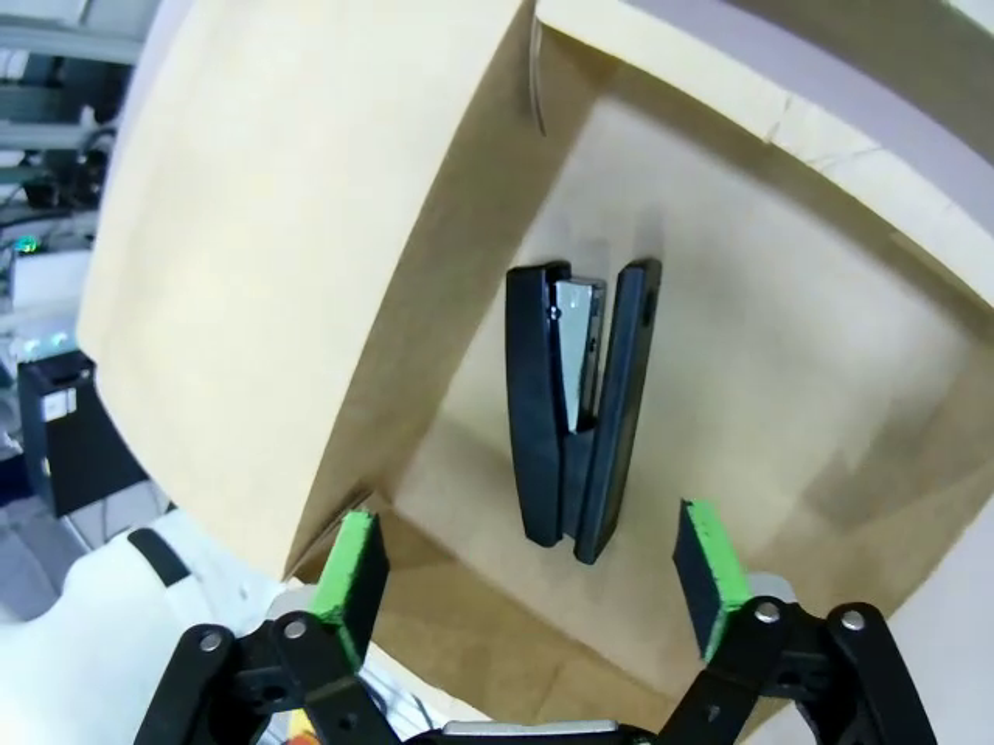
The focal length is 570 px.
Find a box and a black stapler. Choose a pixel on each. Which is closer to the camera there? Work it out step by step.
Box: pixel (316, 224), depth ≈ 16.7 cm
Black stapler: pixel (570, 449), depth ≈ 21.5 cm
Compare the depths: 16.7 < 21.5
Answer: box
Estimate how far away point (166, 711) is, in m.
0.075
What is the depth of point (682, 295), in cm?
20.8
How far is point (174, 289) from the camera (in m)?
0.204
